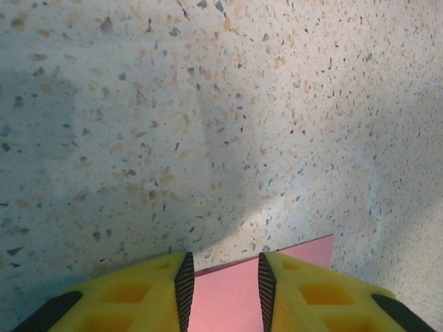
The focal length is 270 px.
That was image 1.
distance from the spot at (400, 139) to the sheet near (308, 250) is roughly 11.7 cm
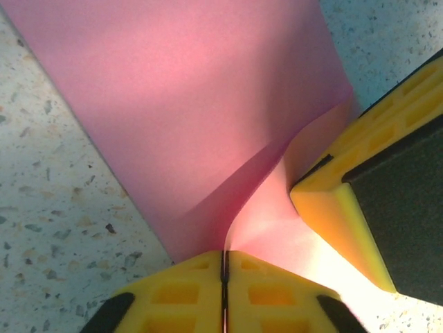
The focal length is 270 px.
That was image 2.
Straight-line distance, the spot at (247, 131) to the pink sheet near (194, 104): 2.1 cm.
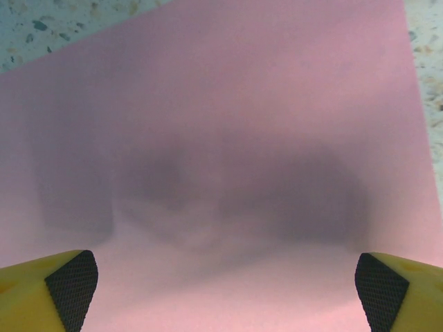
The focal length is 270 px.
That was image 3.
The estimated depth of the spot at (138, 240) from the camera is 10.9 cm.
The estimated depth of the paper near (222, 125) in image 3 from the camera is 9.5 cm.
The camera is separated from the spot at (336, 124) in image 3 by 9.2 cm.
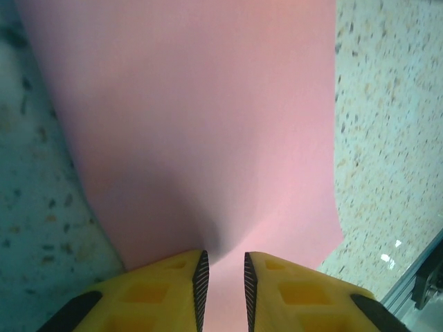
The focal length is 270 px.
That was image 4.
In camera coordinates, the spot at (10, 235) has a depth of 5.8 cm.
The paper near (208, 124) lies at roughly 7.8 cm from the camera.
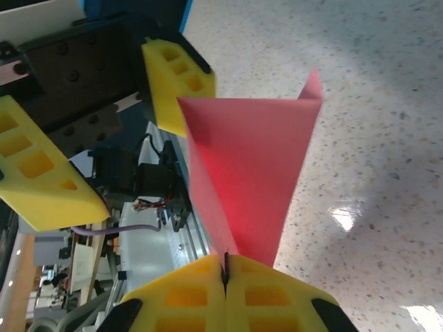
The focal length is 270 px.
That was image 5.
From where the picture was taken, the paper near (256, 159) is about 10.5 cm away.
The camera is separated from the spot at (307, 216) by 23.1 cm.
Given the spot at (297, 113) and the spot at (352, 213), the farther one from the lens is the spot at (352, 213).
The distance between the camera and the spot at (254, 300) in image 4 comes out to 7.5 cm.
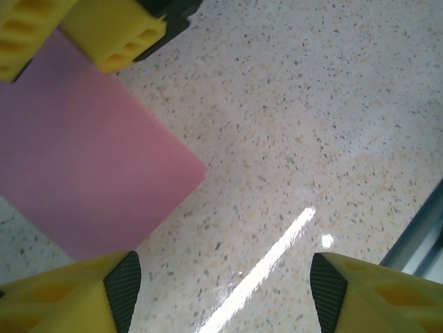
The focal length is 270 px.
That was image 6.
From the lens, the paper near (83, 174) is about 16.4 cm away.
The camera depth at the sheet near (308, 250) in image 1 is 14.0 cm.
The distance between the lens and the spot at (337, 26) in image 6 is 22.4 cm.
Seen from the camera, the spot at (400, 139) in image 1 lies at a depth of 19.2 cm.
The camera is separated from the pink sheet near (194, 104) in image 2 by 8.8 cm.
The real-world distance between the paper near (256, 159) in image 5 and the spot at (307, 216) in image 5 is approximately 14.6 cm.
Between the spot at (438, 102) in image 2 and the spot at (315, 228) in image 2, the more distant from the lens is the spot at (315, 228) in image 2.
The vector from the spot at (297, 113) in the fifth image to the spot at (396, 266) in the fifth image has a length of 13.4 cm.
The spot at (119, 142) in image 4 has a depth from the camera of 6.5 cm.
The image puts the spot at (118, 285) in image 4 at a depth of 6.6 cm.
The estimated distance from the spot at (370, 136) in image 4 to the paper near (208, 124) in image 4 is 9.7 cm.
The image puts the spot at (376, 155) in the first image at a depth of 17.2 cm.
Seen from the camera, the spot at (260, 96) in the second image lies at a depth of 9.6 cm.
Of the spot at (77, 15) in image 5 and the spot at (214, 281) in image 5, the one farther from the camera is the spot at (77, 15) in image 5.
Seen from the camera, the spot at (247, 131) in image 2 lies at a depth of 9.6 cm.
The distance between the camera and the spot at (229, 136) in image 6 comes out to 18.9 cm.
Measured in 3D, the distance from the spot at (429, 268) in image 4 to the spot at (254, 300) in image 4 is 30.8 cm.
